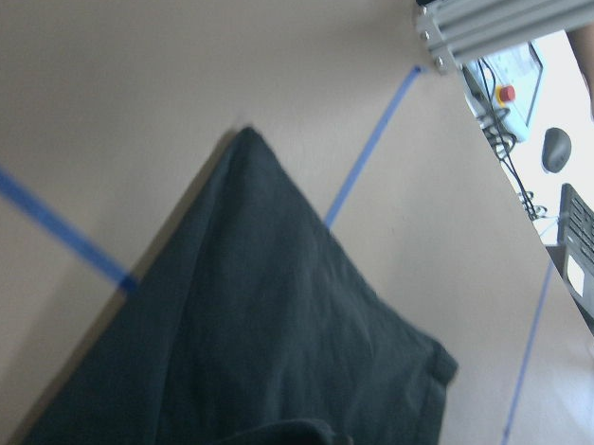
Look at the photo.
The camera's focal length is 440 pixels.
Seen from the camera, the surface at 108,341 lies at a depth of 252 millimeters.
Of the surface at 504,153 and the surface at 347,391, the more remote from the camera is the surface at 504,153.
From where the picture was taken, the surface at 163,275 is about 274 millimeters away.
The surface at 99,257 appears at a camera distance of 254 millimeters.
